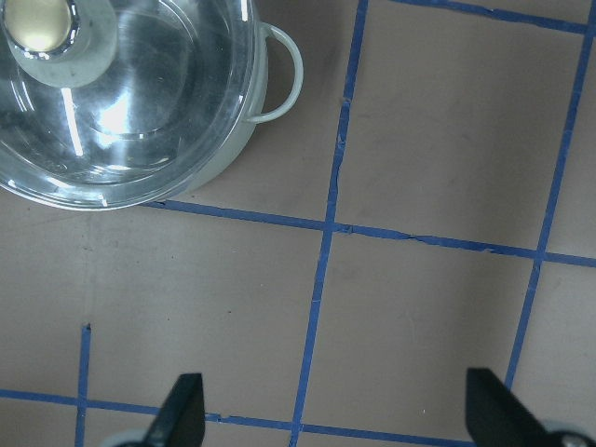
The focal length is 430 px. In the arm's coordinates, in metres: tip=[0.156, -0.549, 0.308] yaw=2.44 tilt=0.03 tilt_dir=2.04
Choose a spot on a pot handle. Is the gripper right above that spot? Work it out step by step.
Pot handle: pixel (272, 32)
Going straight down, the gripper lands at: (305, 248)
Error right in the image: about -0.026 m
Error up in the image: about 0.182 m
Image right, in the arm's axes = (cos(yaw), sin(yaw)) = (cos(2.44), sin(2.44)) = (-0.764, 0.645)
Image up, in the arm's axes = (-sin(yaw), cos(yaw)) = (-0.645, -0.764)
Move = error right * image right + error up * image up = -0.026 * (-0.764, 0.645) + 0.182 * (-0.645, -0.764) = (-0.098, -0.156) m
Target = tip + move = (0.156, -0.549) + (-0.098, -0.156) = (0.058, -0.705) m
Length of the move = sqrt((-0.098)^2 + (-0.156)^2) = 0.184 m
Lined up (within 0.02 m)? 0.184 >= 0.02, so no
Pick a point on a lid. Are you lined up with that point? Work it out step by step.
Lid: pixel (123, 95)
Going straight down, the gripper lands at: (305, 248)
Error right in the image: about -0.155 m
Error up in the image: about 0.148 m
Image right, in the arm's axes = (cos(yaw), sin(yaw)) = (cos(2.44), sin(2.44)) = (-0.764, 0.645)
Image up, in the arm's axes = (-sin(yaw), cos(yaw)) = (-0.645, -0.764)
Move = error right * image right + error up * image up = -0.155 * (-0.764, 0.645) + 0.148 * (-0.645, -0.764) = (0.023, -0.213) m
Target = tip + move = (0.156, -0.549) + (0.023, -0.213) = (0.179, -0.762) m
Length of the move = sqrt(0.023^2 + (-0.213)^2) = 0.214 m
Lined up (within 0.02 m)? 0.214 >= 0.02, so no
